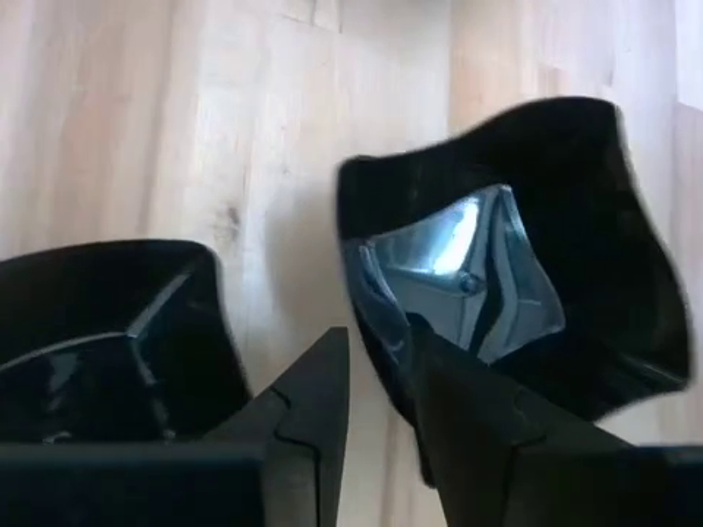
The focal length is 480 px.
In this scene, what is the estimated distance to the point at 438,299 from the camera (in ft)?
0.434

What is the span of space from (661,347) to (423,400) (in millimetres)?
73

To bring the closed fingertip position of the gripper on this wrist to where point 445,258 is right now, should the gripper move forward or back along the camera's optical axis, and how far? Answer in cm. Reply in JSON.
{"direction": "forward", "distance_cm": 2.4}

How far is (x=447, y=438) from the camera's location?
82mm

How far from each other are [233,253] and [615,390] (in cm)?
11.2

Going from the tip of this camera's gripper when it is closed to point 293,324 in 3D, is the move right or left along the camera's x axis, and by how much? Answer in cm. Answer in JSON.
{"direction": "left", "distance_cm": 2.5}

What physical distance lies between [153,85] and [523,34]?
0.149 meters

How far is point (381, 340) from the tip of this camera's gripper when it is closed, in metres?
0.015

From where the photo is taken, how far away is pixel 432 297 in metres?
0.132

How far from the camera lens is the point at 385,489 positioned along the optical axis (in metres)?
0.154

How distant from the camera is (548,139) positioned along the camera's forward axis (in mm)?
125

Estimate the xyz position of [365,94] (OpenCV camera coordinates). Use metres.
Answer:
(0.005, -0.058, 0.164)

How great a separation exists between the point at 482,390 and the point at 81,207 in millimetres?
111

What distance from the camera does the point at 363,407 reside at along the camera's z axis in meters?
0.153

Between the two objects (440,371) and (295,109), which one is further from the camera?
(295,109)

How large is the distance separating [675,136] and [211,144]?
0.220m

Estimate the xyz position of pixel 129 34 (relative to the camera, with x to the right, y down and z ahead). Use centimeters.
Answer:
(-6.4, -6.6, 13.4)

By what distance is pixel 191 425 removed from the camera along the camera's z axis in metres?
0.121

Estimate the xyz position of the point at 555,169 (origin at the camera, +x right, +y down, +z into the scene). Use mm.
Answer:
(54, -25, 127)

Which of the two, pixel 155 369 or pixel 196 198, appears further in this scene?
pixel 196 198

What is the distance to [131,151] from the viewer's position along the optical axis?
13.1cm

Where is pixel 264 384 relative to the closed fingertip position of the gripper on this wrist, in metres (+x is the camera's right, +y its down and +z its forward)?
(-0.033, 0.017, 0.031)

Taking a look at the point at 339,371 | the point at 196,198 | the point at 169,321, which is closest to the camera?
the point at 339,371

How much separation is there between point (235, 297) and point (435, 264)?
59 mm

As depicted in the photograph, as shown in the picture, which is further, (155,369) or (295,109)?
(295,109)

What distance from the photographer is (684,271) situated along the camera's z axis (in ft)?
0.744

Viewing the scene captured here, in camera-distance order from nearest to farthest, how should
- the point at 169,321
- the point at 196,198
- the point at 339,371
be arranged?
the point at 339,371 < the point at 169,321 < the point at 196,198
